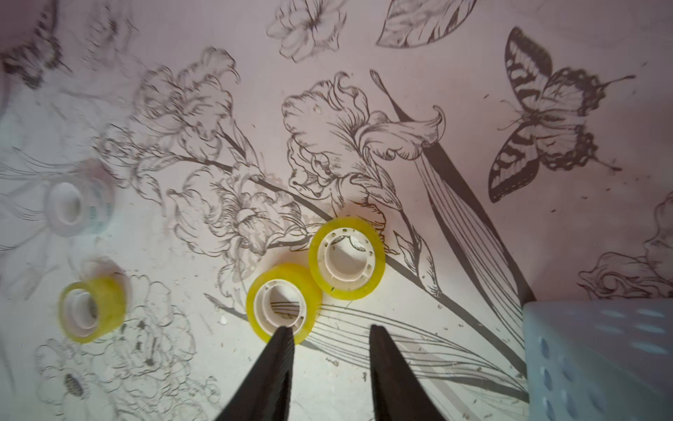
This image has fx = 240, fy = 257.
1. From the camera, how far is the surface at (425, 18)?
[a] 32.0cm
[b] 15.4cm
b
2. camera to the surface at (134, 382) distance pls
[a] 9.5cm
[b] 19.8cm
b
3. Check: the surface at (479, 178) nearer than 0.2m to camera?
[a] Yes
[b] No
a
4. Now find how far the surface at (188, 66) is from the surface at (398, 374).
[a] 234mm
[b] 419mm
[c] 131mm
a
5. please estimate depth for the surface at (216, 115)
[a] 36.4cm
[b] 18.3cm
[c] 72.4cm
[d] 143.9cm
b
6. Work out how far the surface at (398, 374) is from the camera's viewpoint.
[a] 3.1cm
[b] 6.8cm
b
